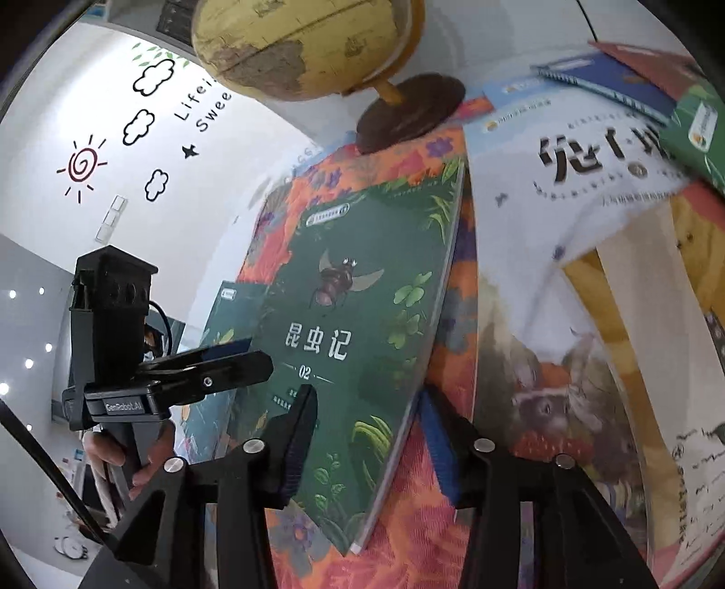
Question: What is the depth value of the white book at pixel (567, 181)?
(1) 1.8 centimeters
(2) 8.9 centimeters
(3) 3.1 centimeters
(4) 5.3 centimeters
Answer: (2) 8.9 centimeters

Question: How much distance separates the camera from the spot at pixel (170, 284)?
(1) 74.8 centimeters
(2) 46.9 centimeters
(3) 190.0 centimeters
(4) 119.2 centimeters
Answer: (4) 119.2 centimeters

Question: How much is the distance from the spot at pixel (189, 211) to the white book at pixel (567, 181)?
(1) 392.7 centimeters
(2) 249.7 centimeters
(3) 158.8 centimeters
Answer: (3) 158.8 centimeters

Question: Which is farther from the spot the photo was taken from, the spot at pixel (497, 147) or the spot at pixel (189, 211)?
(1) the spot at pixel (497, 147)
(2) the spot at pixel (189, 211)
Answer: (2) the spot at pixel (189, 211)

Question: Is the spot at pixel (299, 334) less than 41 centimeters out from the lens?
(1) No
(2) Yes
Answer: (2) Yes

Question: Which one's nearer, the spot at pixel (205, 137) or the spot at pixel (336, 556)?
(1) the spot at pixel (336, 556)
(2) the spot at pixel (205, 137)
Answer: (1) the spot at pixel (336, 556)

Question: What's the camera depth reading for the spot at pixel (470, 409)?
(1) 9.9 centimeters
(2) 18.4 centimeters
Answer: (1) 9.9 centimeters

